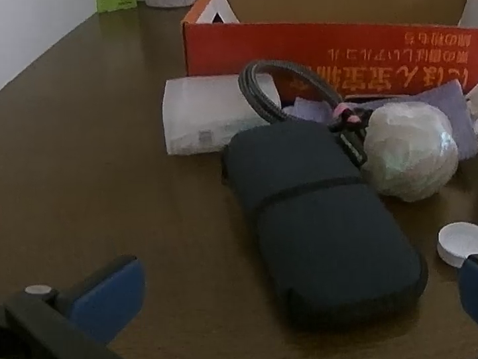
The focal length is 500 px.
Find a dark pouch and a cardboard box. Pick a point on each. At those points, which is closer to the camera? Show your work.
Dark pouch: pixel (341, 263), depth ≈ 22.6 cm
Cardboard box: pixel (371, 38), depth ≈ 39.9 cm
Comparison: 22.6 < 39.9
Closer: dark pouch
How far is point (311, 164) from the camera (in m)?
0.28
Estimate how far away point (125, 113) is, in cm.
43.1
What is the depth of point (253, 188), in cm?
26.7
